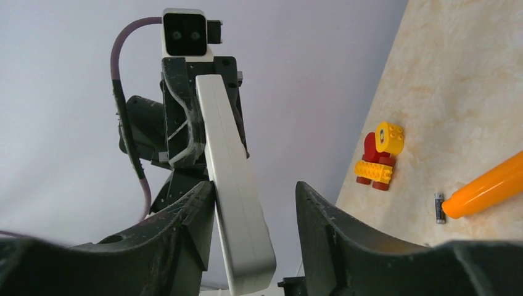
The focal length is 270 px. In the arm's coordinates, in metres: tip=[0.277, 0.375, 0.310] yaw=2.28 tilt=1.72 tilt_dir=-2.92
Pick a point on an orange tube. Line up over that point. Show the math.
Orange tube: at (498, 185)
Going straight down, the gripper lands at: (254, 186)
Error right in the picture ≈ 0.023 m
Error up in the picture ≈ 0.111 m
Picture right, in the arm's axes = (cos(yaw), sin(yaw)) = (cos(2.28), sin(2.28)) = (-0.651, 0.759)
Picture up, in the arm's axes = (-sin(yaw), cos(yaw)) = (-0.759, -0.651)
Move = error right × picture right + error up × picture up = 0.023 × (-0.651, 0.759) + 0.111 × (-0.759, -0.651) = (-0.099, -0.055) m
Goal = tip + move = (0.277, 0.375) + (-0.099, -0.055) = (0.178, 0.320) m
Length of the move = √((-0.099)² + (-0.055)²) = 0.113 m
Already lined up (within 0.02 m)? 0.113 ≥ 0.02, so no
